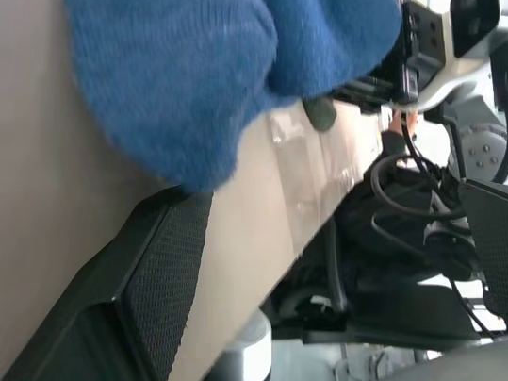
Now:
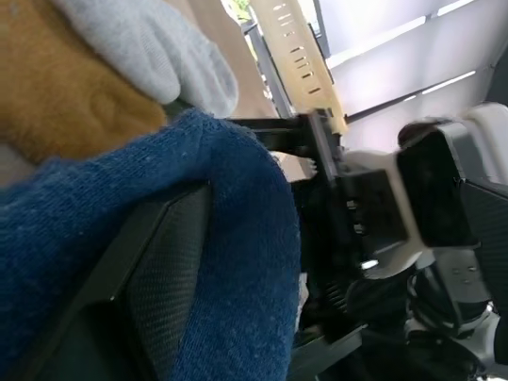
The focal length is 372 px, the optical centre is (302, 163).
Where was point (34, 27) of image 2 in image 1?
out of view
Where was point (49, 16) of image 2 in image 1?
out of view
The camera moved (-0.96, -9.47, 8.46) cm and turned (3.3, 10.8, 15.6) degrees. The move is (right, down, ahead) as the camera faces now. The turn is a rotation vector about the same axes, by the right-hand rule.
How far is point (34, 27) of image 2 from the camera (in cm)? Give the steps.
Match in image 1: out of view, so can't triangulate
Depth by eye: about 11.4 cm
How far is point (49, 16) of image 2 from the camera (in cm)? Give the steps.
Match in image 1: out of view, so can't triangulate
Depth by eye: about 12.1 cm
